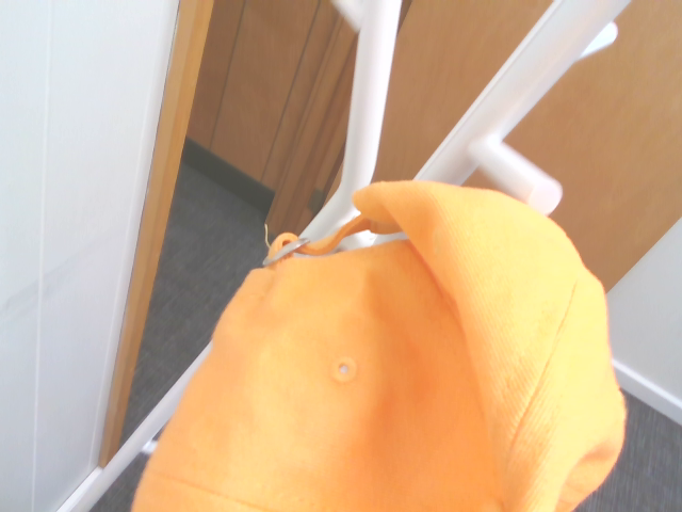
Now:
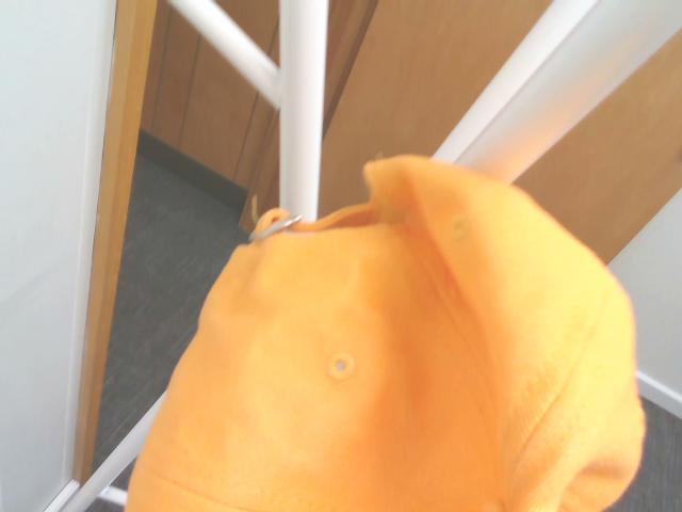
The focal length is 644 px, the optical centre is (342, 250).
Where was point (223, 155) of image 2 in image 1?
[251, 158]
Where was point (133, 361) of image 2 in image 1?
[160, 353]
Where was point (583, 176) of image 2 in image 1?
[607, 183]
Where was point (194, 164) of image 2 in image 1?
[222, 167]
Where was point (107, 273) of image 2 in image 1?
[148, 251]
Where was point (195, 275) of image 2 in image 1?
[221, 273]
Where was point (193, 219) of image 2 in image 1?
[220, 219]
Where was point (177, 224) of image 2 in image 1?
[204, 224]
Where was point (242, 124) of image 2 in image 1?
[271, 127]
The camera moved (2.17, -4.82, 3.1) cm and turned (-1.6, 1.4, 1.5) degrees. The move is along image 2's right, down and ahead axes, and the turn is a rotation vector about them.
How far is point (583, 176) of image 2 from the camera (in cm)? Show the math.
In image 1: (607, 183)
Lens distortion: small
Corrected for the turn = (607, 183) rotated by (1.6, -1.4, -1.5) degrees = (588, 159)
Parallax in y = 159 − 176 = -17 px
Pixels from centre = 159 − 250 = -91 px
Depth = (focal length × move down − pixels from centre × move ahead) / parallax = (644 × (-4.82) − (-91) × 3.1) / (-17) = (-3104.08 − (-282.1)) / (-17) = -2821.98 / (-17) = 166.0 cm
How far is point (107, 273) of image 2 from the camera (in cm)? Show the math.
In image 1: (148, 251)
Lens distortion: small
Corrected for the turn = (148, 251) rotated by (1.6, -1.4, -1.5) degrees = (131, 238)
Parallax in y = 238 − 273 = -35 px
Pixels from centre = 238 − 250 = -12 px
Depth = (focal length × move down − pixels from centre × move ahead) / parallax = (644 × (-4.82) − (-12) × 3.1) / (-35) = (-3104.08 − (-37.2)) / (-35) = -3066.88 / (-35) = 87.6 cm
